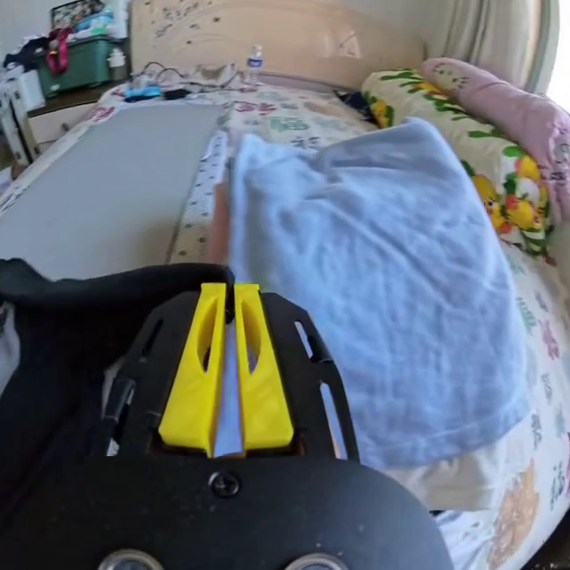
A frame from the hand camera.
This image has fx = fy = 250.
Q1. Which is further into the scene, the spot at pixel x=118, y=107 or the spot at pixel x=222, y=211?
A1. The spot at pixel x=118, y=107

Q2. The spot at pixel x=135, y=237 and the spot at pixel x=118, y=107: distance?
A2. 56.1in

Q3. What depth would a depth sensor at the camera report for the spot at pixel x=121, y=195?
A3. 24.5in

Q4. How far is the spot at pixel x=71, y=100 away from the spot at pixel x=222, y=211?
A4. 90.6in

Q5. Work out whether the spot at pixel x=135, y=237 or the spot at pixel x=257, y=276 is the more distant one.
A5. The spot at pixel x=135, y=237

Q6. between the spot at pixel x=390, y=303 and the spot at pixel x=71, y=100 which is further from camera
A6. The spot at pixel x=71, y=100

Q7. need distance the spot at pixel x=390, y=303 to the spot at pixel x=121, y=195
A7. 29.4in

